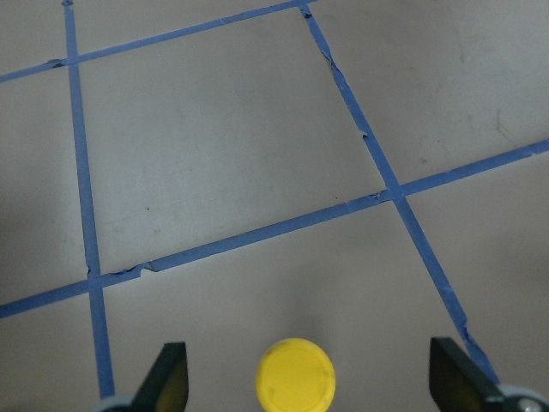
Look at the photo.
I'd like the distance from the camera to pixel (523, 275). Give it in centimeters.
Approx. 28.3 centimeters
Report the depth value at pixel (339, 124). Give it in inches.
Approx. 13.8 inches
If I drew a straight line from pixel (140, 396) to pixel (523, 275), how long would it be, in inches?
Approx. 10.8 inches
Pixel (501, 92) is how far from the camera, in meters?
Approx. 0.352 meters
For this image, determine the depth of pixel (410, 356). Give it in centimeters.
Approx. 26.5 centimeters
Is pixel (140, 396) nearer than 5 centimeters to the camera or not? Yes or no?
No
